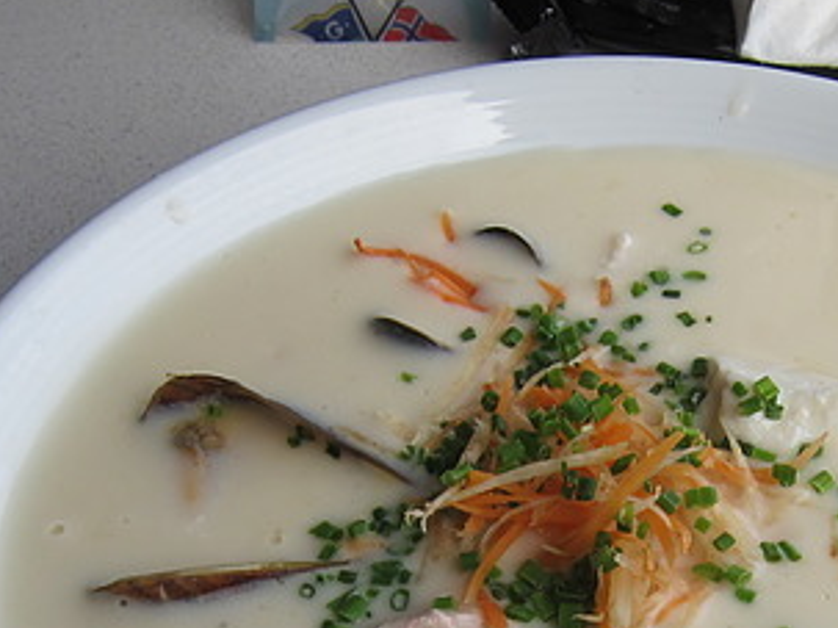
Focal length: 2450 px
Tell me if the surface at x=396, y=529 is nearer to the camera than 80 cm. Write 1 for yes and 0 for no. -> 1
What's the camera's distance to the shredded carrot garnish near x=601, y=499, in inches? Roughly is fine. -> 17 in
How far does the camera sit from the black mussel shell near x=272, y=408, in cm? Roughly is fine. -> 45 cm
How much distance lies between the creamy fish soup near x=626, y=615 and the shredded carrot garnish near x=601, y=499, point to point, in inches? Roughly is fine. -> 1 in
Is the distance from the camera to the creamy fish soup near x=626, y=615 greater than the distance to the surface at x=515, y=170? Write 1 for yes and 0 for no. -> 0
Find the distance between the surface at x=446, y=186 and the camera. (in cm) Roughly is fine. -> 51 cm
